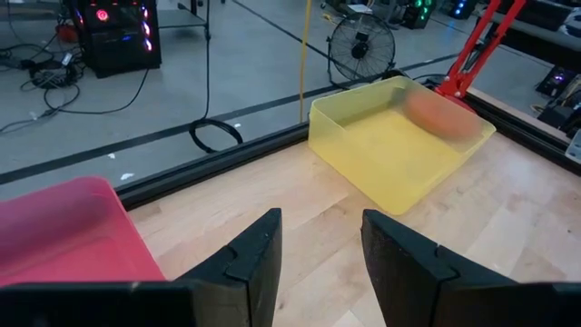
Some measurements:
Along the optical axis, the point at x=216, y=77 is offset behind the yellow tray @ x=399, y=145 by 176.2 cm.
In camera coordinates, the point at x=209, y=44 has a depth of 266.9 cm.
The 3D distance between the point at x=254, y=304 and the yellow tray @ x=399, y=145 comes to 46.7 cm.
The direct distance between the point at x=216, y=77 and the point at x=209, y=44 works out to 62.4 cm.
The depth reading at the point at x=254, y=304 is 6.5 cm.
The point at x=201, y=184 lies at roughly 34.3 cm from the camera.
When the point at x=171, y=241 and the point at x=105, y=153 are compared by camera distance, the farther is the point at x=105, y=153.
